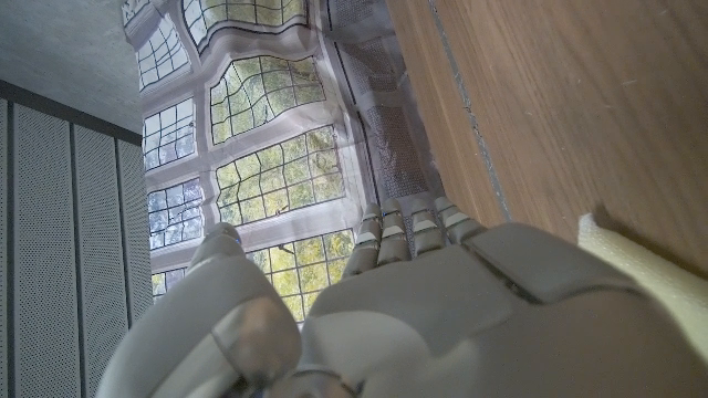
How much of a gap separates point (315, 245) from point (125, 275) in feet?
4.487

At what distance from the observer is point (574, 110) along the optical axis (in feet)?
0.527

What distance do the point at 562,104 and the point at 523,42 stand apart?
0.186 feet

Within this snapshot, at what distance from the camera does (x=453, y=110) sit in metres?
0.377

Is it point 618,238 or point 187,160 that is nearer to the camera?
point 618,238

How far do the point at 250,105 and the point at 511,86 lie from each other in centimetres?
60.0

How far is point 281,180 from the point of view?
592mm

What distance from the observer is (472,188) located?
37.9 centimetres

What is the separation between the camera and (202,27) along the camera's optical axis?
68.2 cm

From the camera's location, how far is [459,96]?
1.117ft

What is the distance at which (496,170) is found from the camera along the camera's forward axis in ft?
0.954

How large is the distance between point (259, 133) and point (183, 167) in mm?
270

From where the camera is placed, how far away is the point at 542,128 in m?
0.194

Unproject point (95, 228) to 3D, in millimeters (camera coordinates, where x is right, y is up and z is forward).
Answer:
(-1273, -104, 1240)

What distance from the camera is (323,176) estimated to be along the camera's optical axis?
0.560m

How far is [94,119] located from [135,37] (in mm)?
823

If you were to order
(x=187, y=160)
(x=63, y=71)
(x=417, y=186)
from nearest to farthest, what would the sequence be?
(x=417, y=186)
(x=187, y=160)
(x=63, y=71)

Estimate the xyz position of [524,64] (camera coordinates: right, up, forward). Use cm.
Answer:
(14.0, 10.3, 19.5)

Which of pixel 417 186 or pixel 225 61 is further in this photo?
pixel 225 61

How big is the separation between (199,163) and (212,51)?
283 millimetres

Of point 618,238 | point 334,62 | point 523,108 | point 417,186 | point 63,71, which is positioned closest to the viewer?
point 618,238

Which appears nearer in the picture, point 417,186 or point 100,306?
point 417,186

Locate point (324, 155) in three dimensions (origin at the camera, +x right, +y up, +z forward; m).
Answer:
(-0.055, 0.107, 0.566)
